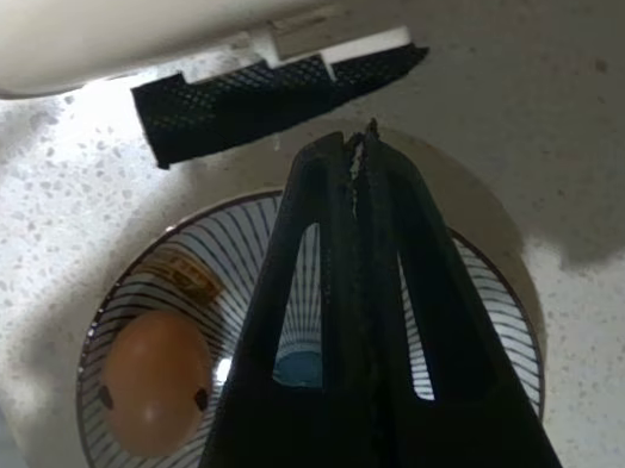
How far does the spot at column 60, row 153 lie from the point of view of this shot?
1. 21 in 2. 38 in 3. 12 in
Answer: 3
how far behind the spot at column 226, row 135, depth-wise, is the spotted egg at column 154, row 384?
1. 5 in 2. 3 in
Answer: 1
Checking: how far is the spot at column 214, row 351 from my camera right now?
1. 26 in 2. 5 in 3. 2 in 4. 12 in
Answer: 4
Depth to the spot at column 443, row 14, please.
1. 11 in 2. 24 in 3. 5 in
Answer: 1
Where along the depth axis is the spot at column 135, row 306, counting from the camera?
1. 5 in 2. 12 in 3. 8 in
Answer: 2
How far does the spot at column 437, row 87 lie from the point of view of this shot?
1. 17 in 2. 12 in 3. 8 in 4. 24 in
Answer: 2
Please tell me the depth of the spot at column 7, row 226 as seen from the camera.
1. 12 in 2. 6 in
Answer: 1
